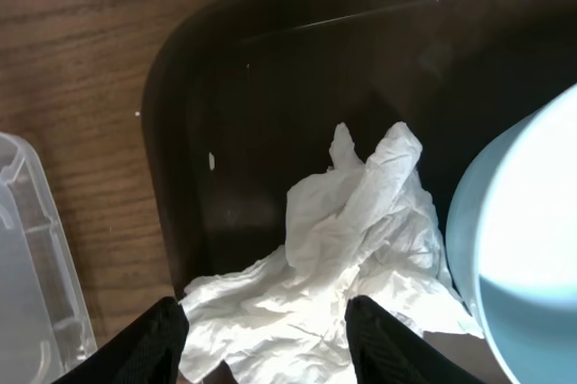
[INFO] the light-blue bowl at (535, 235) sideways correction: right by 11.4 cm
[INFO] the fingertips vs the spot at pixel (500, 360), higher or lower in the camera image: higher
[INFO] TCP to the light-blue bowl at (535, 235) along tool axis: 4.9 cm
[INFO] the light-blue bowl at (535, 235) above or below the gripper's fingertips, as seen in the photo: above
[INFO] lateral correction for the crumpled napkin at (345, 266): right by 3.1 cm
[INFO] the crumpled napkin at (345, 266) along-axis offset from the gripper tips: 2.9 cm
